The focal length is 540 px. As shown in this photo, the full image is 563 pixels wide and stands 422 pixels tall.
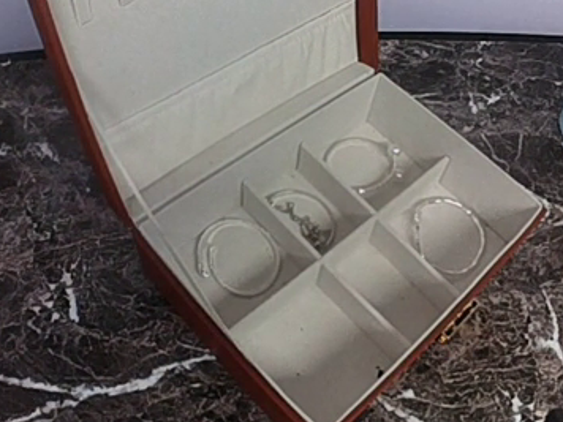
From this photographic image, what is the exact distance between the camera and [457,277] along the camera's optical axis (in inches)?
15.14

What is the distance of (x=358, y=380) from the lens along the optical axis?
0.34m

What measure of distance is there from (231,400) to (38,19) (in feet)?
0.81

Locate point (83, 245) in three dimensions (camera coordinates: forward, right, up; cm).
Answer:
(38.4, -14.6, -2.7)

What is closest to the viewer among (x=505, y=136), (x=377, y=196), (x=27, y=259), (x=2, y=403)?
(x=2, y=403)

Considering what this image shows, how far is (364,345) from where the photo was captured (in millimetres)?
356

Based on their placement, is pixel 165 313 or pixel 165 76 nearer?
pixel 165 76

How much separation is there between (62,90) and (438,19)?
0.44 metres

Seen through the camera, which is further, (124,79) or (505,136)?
(505,136)

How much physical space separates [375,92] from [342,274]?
0.492ft

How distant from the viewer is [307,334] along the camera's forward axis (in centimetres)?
35.9

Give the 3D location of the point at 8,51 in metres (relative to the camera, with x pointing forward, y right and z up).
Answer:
(0.504, -0.289, 0.159)

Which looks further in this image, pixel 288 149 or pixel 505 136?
pixel 505 136

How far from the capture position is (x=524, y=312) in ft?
1.24

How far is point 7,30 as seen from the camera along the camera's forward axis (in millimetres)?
484

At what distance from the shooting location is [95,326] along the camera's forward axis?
353 mm

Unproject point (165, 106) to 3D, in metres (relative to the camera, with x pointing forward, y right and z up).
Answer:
(0.320, -0.071, 0.062)

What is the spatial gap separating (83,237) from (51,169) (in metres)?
0.07

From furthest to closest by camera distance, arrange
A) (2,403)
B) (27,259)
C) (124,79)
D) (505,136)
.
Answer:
(505,136)
(27,259)
(2,403)
(124,79)

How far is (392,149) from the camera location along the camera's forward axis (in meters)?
0.44

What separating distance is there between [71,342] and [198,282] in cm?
9.8

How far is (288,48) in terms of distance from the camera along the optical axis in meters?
0.36

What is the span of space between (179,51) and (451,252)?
0.796ft
